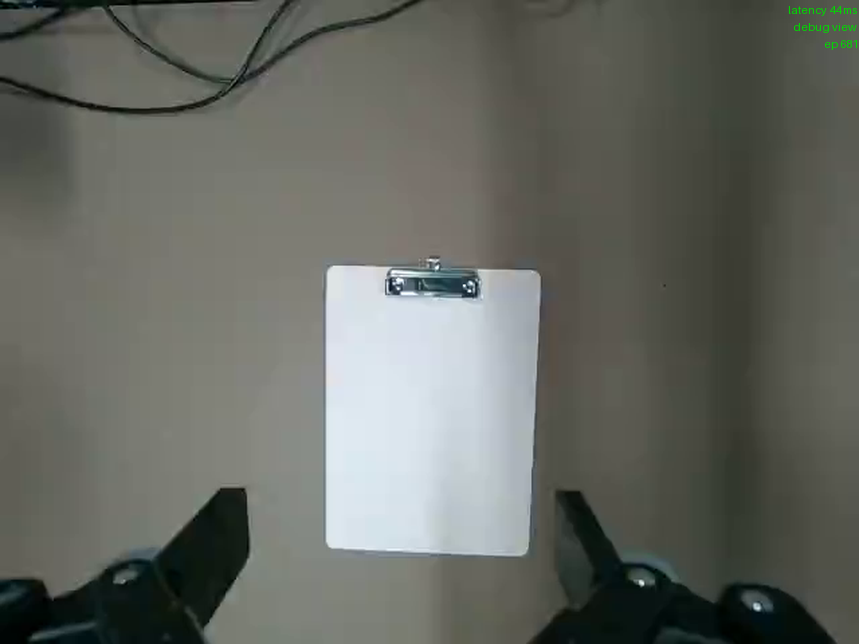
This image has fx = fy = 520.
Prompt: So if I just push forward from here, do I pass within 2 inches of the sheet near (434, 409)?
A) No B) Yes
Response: A) No

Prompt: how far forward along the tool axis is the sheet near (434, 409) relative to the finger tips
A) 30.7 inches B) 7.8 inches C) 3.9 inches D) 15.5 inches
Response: D) 15.5 inches

